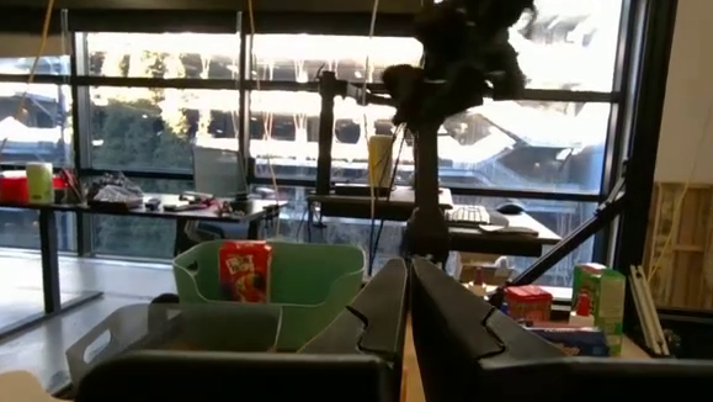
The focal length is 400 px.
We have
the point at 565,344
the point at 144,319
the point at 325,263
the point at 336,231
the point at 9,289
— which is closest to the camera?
the point at 565,344

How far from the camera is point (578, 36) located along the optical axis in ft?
9.202

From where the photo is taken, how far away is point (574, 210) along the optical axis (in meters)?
2.921

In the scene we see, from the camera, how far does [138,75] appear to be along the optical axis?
3.493 meters

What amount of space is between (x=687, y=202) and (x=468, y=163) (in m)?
1.407

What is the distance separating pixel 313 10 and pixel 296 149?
3.670 ft

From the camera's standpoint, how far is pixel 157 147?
3.496 metres

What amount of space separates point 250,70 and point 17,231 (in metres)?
2.486

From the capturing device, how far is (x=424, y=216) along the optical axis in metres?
0.733

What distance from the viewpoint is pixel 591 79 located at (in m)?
2.822

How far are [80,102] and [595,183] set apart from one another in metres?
4.312

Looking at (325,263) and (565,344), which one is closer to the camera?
(565,344)

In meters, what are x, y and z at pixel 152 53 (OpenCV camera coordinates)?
(-1.761, -1.268, 3.480)

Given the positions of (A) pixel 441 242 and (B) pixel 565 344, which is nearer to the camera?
(B) pixel 565 344

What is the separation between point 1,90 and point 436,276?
4.767 m

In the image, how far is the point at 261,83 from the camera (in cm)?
335.0

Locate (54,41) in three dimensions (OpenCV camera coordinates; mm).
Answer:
(-2657, -1404, 3574)

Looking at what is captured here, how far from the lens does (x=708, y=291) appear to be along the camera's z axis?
8.136 feet

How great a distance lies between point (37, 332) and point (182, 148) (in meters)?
1.675

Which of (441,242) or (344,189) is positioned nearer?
(441,242)

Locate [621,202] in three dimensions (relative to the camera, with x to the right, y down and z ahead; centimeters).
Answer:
(49.7, 0.3, 72.8)

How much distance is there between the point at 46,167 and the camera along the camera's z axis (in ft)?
7.190

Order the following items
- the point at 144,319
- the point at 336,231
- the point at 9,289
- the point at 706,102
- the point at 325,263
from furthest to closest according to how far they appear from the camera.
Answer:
1. the point at 9,289
2. the point at 706,102
3. the point at 336,231
4. the point at 325,263
5. the point at 144,319
